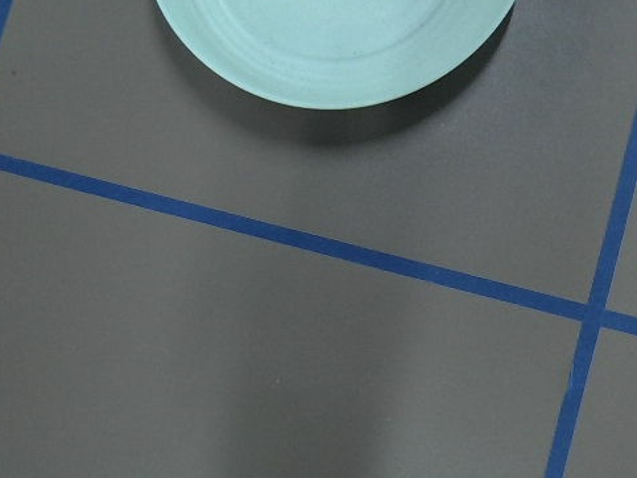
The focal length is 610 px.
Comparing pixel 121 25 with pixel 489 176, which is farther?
pixel 121 25

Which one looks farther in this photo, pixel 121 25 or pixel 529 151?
pixel 121 25

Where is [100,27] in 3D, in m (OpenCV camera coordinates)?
(-0.138, -0.135, 0.397)

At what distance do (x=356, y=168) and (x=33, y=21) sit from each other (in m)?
0.23

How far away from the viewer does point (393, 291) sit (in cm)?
36.1

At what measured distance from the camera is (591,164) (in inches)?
13.91

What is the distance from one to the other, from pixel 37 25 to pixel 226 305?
8.61 inches

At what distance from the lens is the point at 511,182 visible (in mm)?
358

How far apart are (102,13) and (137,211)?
130 millimetres

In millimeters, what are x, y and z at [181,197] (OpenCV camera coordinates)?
(-85, -26, 381)

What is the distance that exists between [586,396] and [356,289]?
5.75 inches

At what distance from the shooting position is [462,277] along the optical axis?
0.36 metres

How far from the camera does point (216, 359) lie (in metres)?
0.37

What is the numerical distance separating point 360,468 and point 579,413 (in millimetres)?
131

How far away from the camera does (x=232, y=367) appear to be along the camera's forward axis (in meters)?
0.37

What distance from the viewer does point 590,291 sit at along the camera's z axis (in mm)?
347

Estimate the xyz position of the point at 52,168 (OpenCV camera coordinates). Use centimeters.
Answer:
(-16.8, -4.4, 39.2)

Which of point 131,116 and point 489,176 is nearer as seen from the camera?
point 489,176

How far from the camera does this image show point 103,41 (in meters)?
0.40

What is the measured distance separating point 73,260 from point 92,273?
1.5 cm

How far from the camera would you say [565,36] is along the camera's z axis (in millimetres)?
362
